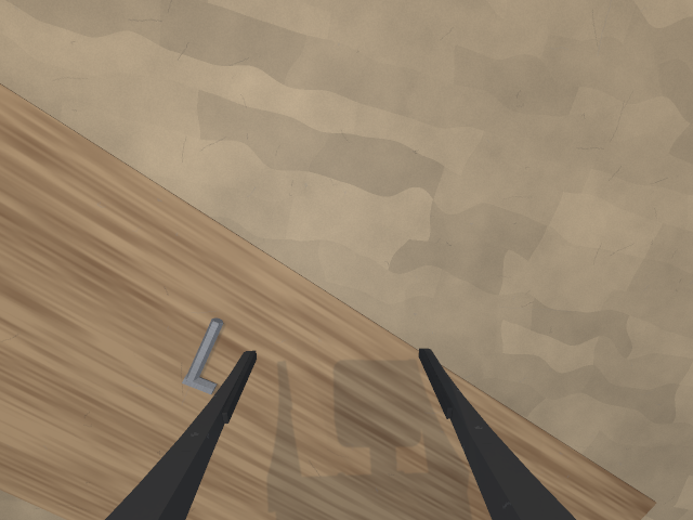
Question: What horizontal-and-vertical displacement aligns the gripper with the hex key in millimeters? Reply in plain English.
Answer: Needs 81mm left and 27mm down to point at the hex key.

Question: Depth estimate for the hex key, please. Measure in millimeters. Reply in plain English.
Answer: Depth: 175mm.

Question: Euclidean distance, fingertips → the spot at (x=666, y=378) in millimeters? Reply in plain English.
Answer: About 239mm from the spot at (x=666, y=378).

Question: Which one is less far from the gripper tips: the spot at (x=454, y=463) or the spot at (x=184, y=373)? Reply in plain English.
Answer: The spot at (x=184, y=373) — that one's closer.

